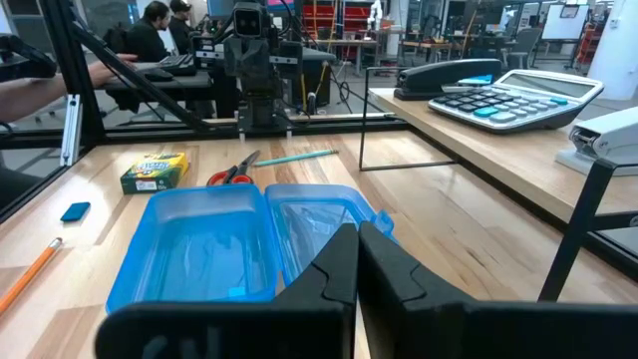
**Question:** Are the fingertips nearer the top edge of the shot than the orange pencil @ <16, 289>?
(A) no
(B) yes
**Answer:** B

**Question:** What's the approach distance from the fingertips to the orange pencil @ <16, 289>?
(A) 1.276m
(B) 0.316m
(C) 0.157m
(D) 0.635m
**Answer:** C

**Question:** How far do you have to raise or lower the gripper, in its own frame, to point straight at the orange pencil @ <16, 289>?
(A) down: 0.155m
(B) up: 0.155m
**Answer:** A

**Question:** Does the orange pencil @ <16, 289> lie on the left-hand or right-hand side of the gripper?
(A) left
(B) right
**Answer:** A

